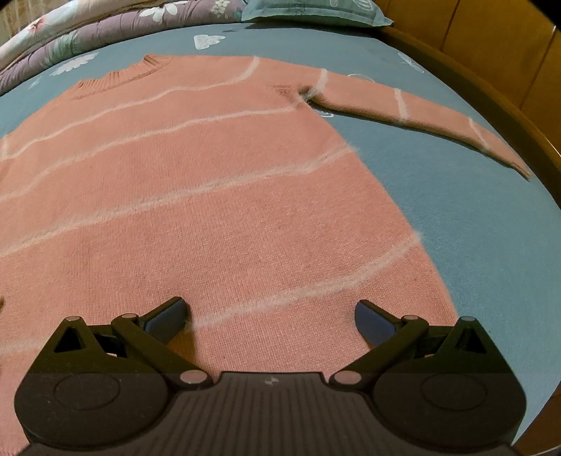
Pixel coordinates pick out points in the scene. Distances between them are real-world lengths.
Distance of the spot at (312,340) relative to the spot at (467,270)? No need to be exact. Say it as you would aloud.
Fourteen centimetres.
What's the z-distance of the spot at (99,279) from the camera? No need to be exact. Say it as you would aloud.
Thirteen centimetres.
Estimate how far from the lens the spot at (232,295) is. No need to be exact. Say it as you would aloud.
Fourteen centimetres.
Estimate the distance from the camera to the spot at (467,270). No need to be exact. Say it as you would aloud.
Sixteen centimetres.
